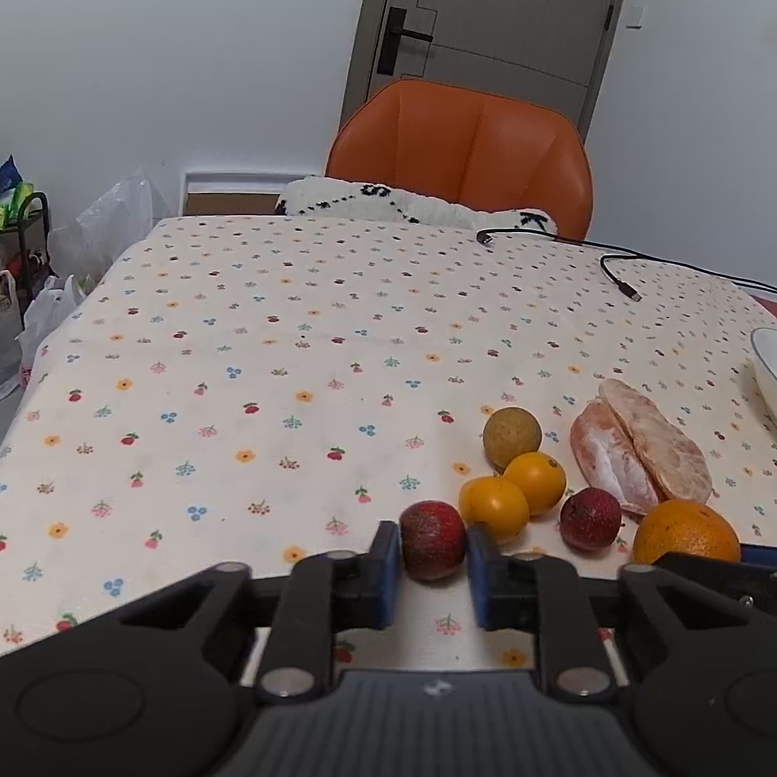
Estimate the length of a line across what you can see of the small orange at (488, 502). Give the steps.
True size ≈ 2.7 cm
Edge pixels: (462, 486), (526, 525)
Apparent size = √((526 − 462)² + (525 − 486)²) = 75 px
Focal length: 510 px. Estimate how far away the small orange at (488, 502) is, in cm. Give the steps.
Distance = focal length × true size ÷ apparent size = 510 × 2.7 ÷ 75 = 18.4 cm
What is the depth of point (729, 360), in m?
0.384
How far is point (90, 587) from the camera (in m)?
0.128
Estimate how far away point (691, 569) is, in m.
0.135
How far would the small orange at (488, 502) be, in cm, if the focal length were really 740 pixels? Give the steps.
Distance = focal length × true size ÷ apparent size = 740 × 2.7 ÷ 75 = 26.6 cm
